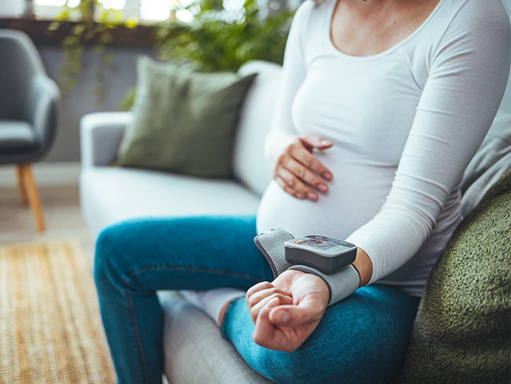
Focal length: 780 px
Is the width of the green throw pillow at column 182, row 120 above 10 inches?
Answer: yep
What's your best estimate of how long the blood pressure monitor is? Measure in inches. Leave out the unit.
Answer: 3.5
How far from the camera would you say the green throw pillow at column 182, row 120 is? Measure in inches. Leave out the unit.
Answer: 81.7
